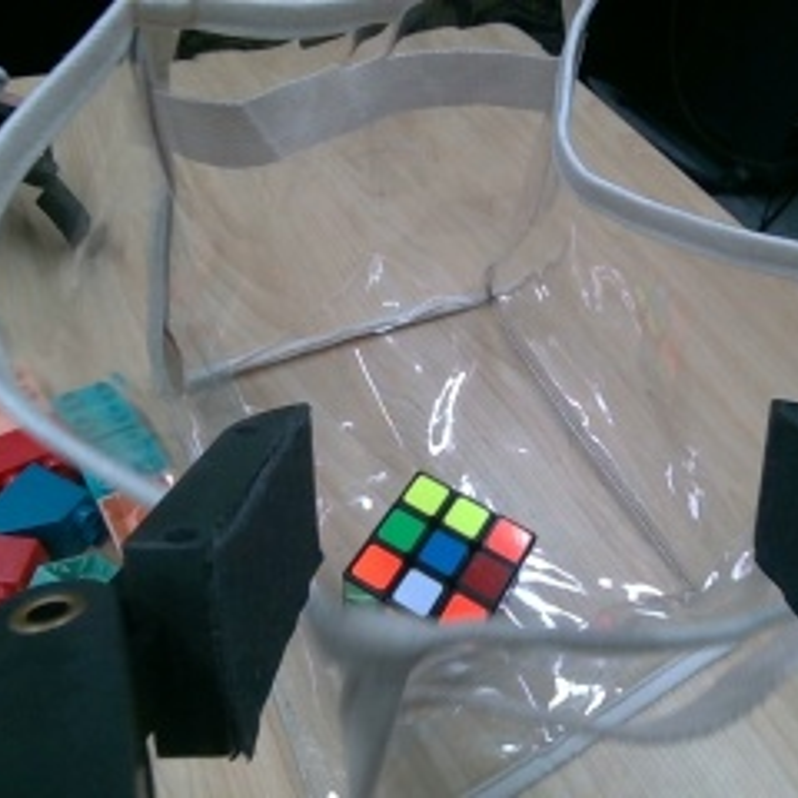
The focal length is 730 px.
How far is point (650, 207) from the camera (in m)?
0.198
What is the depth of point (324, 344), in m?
0.400
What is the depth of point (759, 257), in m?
0.188
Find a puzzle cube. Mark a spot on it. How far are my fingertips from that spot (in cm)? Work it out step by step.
Where the fingertips would meet: pixel (535, 441), depth ≈ 11.2 cm
Puzzle cube: pixel (437, 563), depth ≈ 27.3 cm
Ahead = object depth - fingertip depth = 27.3 - 11.2 = 16.1 cm
Right of the fingertips ≈ -2.4 cm
Down from the fingertips ≈ 5.5 cm
Distance = sqrt(ahead^2 + right^2 + down^2) = sqrt(16.1^2 + (-2.4)^2 + 5.5^2) = 17.2 cm
